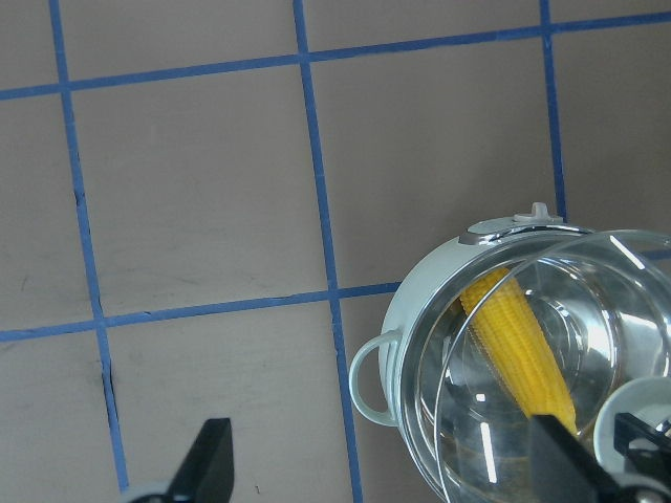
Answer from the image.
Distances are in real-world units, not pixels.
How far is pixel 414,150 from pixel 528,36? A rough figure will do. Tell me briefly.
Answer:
Pixel 414,150 and pixel 528,36 sit about 16cm from each other.
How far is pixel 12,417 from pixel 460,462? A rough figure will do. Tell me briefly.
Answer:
Pixel 12,417 and pixel 460,462 sit about 45cm from each other.
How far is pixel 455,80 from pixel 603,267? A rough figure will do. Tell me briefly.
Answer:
Pixel 455,80 and pixel 603,267 sit about 23cm from each other.
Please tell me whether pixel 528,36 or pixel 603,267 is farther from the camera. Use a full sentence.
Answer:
Of pixel 528,36 and pixel 603,267, the one sitting further away is pixel 528,36.
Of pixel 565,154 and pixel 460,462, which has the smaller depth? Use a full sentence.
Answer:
Of pixel 565,154 and pixel 460,462, the lower depth value goes to pixel 460,462.
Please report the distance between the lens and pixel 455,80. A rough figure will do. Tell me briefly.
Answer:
In this image, the depth of pixel 455,80 is roughly 49cm.
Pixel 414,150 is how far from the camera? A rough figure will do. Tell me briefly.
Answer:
Measured from the camera, pixel 414,150 is 49cm away.
